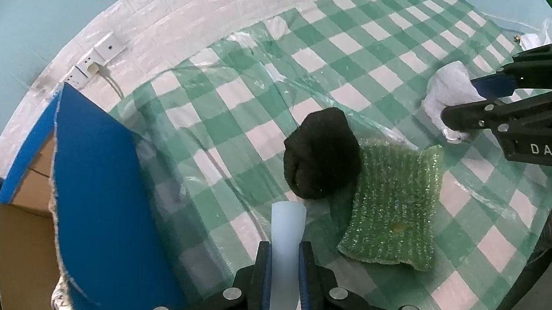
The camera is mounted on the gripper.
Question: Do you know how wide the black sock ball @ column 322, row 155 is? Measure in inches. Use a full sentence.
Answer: The physical width of the black sock ball @ column 322, row 155 comes out to 2.3in.

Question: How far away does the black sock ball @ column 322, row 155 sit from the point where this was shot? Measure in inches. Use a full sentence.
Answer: From the viewpoint of this photo, the black sock ball @ column 322, row 155 is 6.0in away.

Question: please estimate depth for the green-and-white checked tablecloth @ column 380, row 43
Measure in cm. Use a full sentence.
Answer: Measured from the camera, the green-and-white checked tablecloth @ column 380, row 43 is 24.0cm away.

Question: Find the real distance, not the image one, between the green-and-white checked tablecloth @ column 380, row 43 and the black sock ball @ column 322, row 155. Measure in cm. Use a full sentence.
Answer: The segment joining the green-and-white checked tablecloth @ column 380, row 43 and the black sock ball @ column 322, row 155 has a length of 20.9cm.

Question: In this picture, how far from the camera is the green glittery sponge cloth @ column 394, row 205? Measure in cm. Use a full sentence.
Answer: In this image, the depth of the green glittery sponge cloth @ column 394, row 205 is roughly 16.3cm.

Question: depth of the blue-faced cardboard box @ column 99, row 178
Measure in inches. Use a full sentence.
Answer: In camera coordinates, the blue-faced cardboard box @ column 99, row 178 has a depth of 5.4in.

